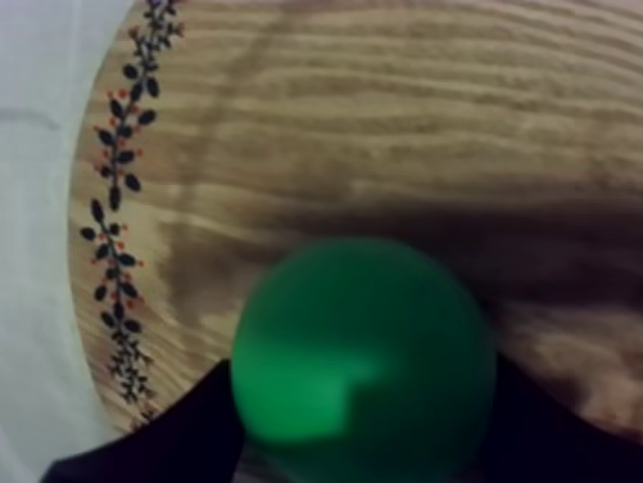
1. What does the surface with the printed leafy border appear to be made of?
It appears to be made of wood, or of a material with a wood-grain finish.
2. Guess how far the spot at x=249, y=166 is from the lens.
0.175 meters
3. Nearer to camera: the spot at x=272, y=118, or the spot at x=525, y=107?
The spot at x=525, y=107
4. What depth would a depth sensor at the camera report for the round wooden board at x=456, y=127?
0.150 meters
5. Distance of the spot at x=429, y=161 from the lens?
0.155 meters
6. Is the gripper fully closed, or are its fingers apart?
The gripper is not fully closed, as its dark fingers are apart on either side of a rounded object.
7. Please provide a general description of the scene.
A smooth, rounded green object is seen close to the camera, with dark gripper fingers on either side of it. Behind it is a surface with a wood-grain appearance and a curved edge, decorated with a border of dark leaves and small red dots. A pale whitish surface is visible beyond that edge on the left.
